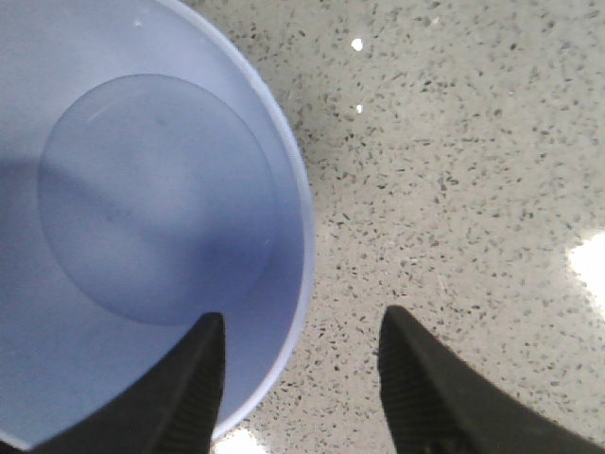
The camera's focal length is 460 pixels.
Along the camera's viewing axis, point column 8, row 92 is 16.6 centimetres out.
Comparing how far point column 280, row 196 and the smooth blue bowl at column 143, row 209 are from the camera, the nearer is point column 280, row 196.
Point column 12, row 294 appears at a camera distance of 18.5 centimetres.
